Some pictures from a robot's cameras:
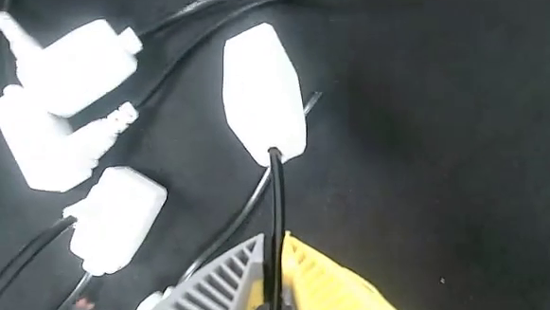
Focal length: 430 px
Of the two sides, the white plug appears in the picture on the left.
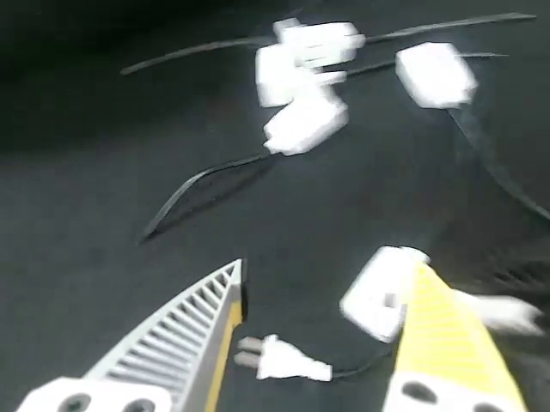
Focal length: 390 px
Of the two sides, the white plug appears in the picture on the right.
